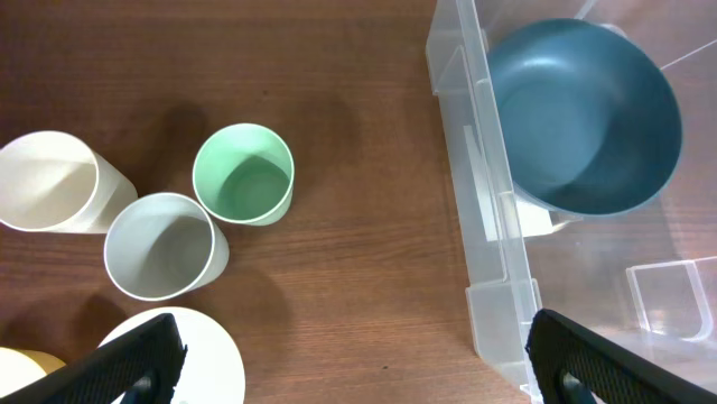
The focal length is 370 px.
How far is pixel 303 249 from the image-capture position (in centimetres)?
35.1

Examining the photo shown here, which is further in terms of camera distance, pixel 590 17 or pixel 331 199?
pixel 590 17

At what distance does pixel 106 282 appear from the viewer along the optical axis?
33.0cm

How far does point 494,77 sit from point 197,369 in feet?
1.306

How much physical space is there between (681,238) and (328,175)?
0.381m

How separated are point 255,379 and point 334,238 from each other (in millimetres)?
144

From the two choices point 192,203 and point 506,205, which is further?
point 192,203

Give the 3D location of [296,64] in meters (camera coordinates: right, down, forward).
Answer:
(-0.070, -0.151, 0.395)

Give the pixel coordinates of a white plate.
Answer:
[213, 359]

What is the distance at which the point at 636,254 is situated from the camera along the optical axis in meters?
0.376

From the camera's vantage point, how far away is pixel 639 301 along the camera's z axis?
0.365m

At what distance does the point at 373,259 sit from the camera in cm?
35.4

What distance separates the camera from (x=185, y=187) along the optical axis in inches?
13.97

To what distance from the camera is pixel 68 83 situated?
0.370 metres

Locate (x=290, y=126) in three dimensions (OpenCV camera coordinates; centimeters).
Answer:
(-7.2, -8.0, 37.8)

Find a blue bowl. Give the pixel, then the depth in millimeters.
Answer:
(583, 112), 397 millimeters

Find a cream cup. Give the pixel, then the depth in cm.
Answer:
(50, 182), 30.3 cm

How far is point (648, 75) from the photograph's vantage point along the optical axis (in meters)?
0.358

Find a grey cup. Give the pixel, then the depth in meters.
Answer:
(163, 245), 0.324 meters

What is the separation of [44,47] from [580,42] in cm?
55.8

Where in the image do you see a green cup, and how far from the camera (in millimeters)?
(243, 174), 351 millimeters

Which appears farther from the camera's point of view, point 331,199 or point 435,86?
point 435,86
